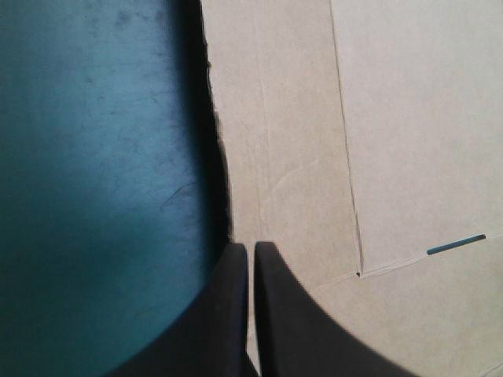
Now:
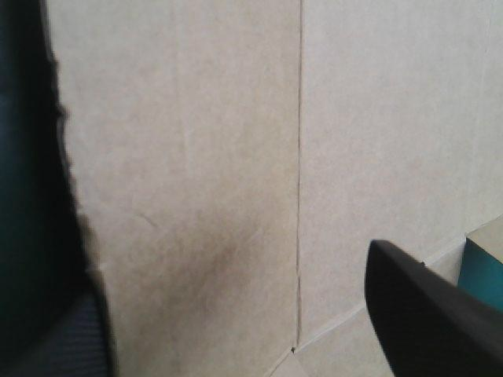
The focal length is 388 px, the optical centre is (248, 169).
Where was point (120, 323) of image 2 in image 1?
[232, 184]
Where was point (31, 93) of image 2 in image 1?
[189, 75]
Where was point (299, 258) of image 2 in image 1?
[353, 200]
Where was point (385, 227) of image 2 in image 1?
[433, 192]
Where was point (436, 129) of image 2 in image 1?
[470, 118]
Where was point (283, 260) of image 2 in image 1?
[340, 196]
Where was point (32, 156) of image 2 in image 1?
[189, 105]
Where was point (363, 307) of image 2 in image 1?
[422, 258]
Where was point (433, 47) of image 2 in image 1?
[451, 56]
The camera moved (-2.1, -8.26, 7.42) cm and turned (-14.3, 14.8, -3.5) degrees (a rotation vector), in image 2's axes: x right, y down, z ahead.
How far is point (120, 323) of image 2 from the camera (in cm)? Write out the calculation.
In image 1: (232, 184)
Lens distortion: small
Corrected for the turn = (232, 184) rotated by (14.3, -14.8, 3.5) degrees = (128, 79)
Disparity in y = 79 - 323 = -244 px
Pixels from centre = 79 - 169 = -90 px
Depth = (focal length * move down - pixels from centre * move ahead) / disparity = (388 * (-8.26) - (-90) * 7.42) / (-244) = (-3204.88 - (-667.8)) / (-244) = -2537.08 / (-244) = 10.4 cm
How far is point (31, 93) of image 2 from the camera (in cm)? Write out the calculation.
In image 1: (189, 75)
Lens distortion: small
Corrected for the turn = (189, 75) rotated by (14.3, -14.8, 3.5) degrees = (77, -58)
Disparity in y = -58 - 93 = -151 px
Pixels from centre = -58 - 169 = -227 px
Depth = (focal length * move down - pixels from centre * move ahead) / disparity = (388 * (-8.26) - (-227) * 7.42) / (-151) = (-3204.88 - (-1684.34)) / (-151) = -1520.54 / (-151) = 10.1 cm
